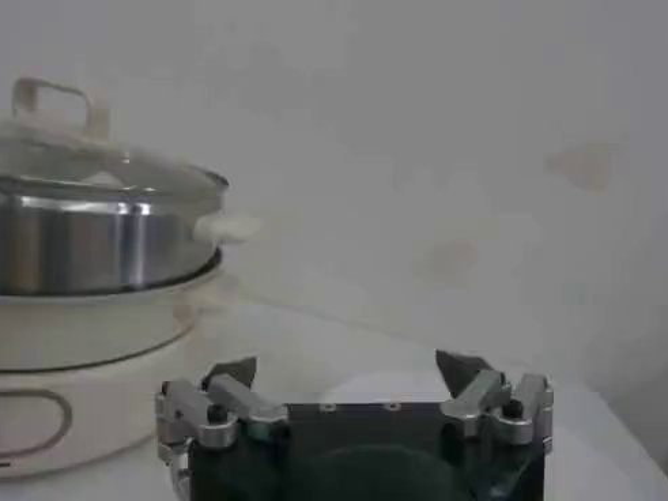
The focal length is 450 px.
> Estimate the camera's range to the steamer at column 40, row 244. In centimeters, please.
Around 28.3cm.
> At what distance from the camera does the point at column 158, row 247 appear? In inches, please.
Its depth is about 13.4in.
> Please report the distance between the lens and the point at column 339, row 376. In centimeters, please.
The camera is 57.2cm from the point at column 339, row 376.
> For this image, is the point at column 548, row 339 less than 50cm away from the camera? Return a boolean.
False
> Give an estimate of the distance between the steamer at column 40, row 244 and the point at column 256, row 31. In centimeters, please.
Estimated: 51.0cm.
